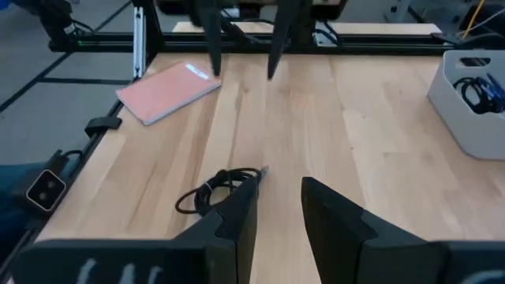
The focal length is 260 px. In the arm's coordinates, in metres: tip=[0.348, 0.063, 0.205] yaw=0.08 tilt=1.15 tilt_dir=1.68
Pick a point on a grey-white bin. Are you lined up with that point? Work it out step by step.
Grey-white bin: at (477, 129)
Going straight down, the gripper lands: below the image
Gap right in the image ≈ 0.295 m
Gap up in the image ≈ 0.205 m
Image right, in the arm's axes = (cos(yaw), sin(yaw)) = (cos(0.08), sin(0.08)) = (0.997, 0.080)
Image up, in the arm's axes = (-sin(yaw), cos(yaw)) = (-0.080, 0.997)
Move = gap right × image right + gap up × image up = 0.295 × (0.997, 0.080) + 0.205 × (-0.080, 0.997) = (0.278, 0.228) m
New position = tip + move = (0.348, 0.063) + (0.278, 0.228) = (0.626, 0.291) m
Length of the move = √(0.278² + 0.228²) = 0.360 m
Lined up (within 0.02 m)? 0.360 ≥ 0.02, so no
